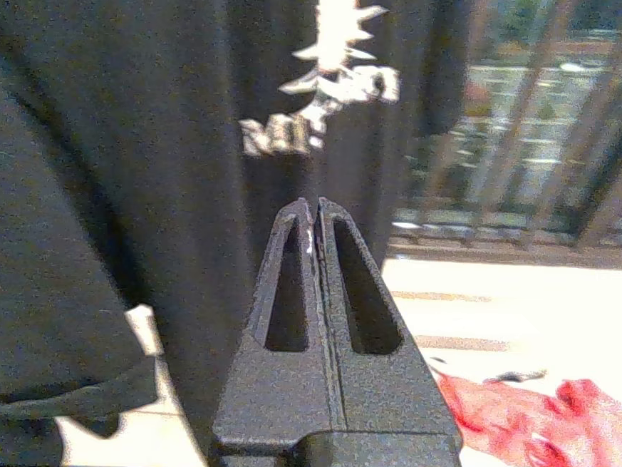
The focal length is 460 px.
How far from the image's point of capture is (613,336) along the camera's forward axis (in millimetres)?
1292

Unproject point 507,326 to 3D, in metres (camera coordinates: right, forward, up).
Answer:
(0.529, 1.301, -0.251)

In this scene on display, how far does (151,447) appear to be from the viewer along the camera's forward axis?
113.5 centimetres

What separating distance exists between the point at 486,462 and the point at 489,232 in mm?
582

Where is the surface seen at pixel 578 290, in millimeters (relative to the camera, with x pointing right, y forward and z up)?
(635, 1156, -136)

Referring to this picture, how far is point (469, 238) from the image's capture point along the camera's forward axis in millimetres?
1200

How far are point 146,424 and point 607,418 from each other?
1009 mm

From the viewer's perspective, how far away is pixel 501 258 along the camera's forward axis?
1.194 meters

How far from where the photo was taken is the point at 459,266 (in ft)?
3.931

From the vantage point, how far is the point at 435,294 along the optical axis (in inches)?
45.60

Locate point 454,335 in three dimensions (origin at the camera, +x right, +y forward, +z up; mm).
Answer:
(387, 1299, -278)

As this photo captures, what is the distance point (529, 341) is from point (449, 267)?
0.357 metres

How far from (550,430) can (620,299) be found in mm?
503

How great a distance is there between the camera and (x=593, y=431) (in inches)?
30.47

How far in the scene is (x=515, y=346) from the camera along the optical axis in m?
1.342

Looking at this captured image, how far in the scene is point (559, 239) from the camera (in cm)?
121.1
